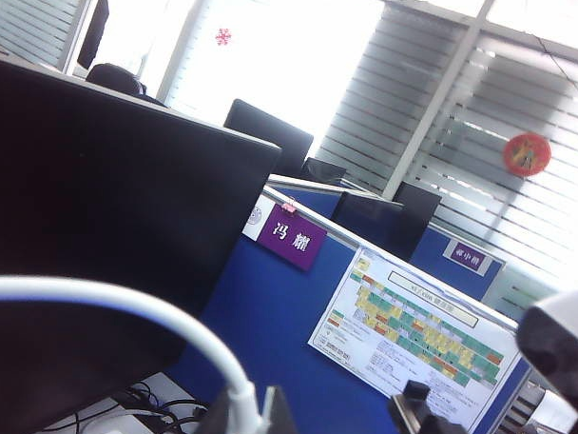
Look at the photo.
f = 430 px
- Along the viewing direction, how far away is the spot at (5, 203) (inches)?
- around 11.3 in
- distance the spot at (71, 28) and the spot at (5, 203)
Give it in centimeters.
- around 297.5 cm
